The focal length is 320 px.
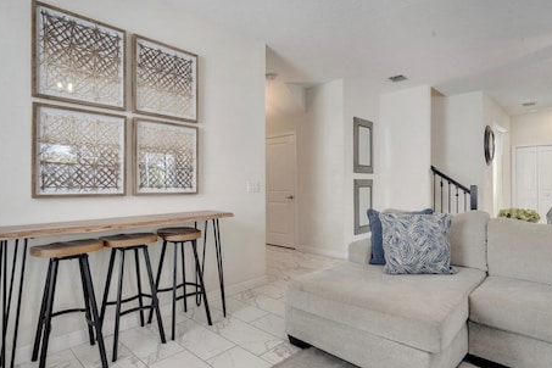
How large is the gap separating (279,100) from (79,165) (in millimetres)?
3563

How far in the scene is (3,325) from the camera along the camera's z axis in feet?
5.29

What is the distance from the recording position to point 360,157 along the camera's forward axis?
5158mm

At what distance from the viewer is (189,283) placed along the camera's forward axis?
2.57m

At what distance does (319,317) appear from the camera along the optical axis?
2.05 m

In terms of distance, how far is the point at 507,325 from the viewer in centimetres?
196

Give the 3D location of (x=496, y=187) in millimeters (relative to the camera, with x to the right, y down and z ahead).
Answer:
(4337, 52, 7126)

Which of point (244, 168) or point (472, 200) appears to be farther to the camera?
point (472, 200)

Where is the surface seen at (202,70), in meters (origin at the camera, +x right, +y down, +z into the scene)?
(-0.69, -1.05, 2.91)

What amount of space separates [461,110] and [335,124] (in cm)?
267

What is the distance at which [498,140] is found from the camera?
741 cm

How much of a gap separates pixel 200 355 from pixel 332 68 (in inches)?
147

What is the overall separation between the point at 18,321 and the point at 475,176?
6.45 metres

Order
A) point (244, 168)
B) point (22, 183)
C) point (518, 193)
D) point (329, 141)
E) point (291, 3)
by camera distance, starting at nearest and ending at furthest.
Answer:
point (22, 183) < point (291, 3) < point (244, 168) < point (329, 141) < point (518, 193)

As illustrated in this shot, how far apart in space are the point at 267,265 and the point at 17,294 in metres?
2.98

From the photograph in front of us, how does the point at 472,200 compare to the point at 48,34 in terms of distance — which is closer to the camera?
the point at 48,34

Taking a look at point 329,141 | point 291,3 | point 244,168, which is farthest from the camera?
point 329,141

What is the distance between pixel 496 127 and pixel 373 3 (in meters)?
5.25

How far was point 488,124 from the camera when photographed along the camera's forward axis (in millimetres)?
6119

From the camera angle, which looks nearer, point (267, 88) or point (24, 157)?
point (24, 157)

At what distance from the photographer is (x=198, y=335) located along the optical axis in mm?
2293

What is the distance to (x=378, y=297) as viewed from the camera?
187 cm

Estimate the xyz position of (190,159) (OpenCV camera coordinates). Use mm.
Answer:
(-766, -222, 2774)
